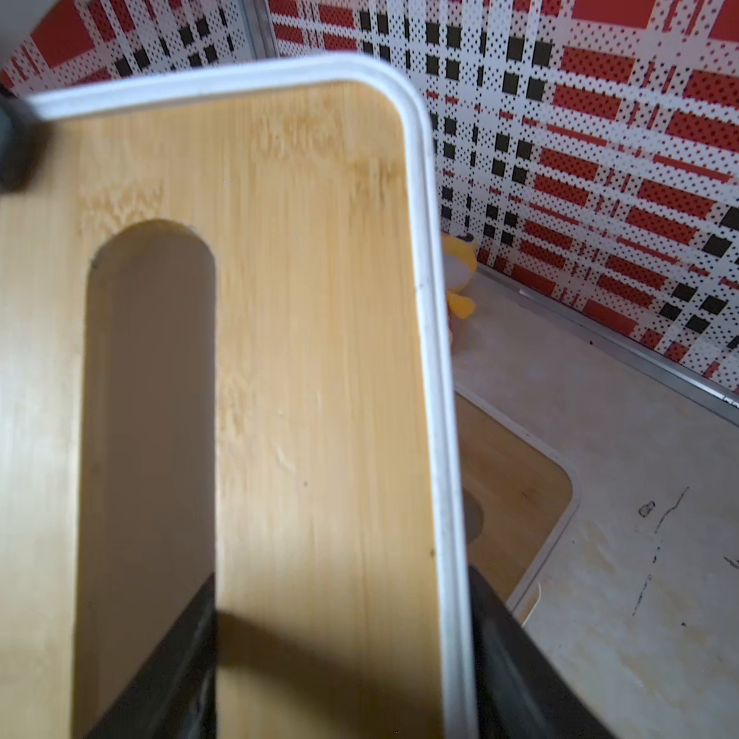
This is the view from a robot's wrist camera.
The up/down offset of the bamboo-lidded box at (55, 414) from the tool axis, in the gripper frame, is 3.9 cm up.
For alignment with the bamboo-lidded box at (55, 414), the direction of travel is left.
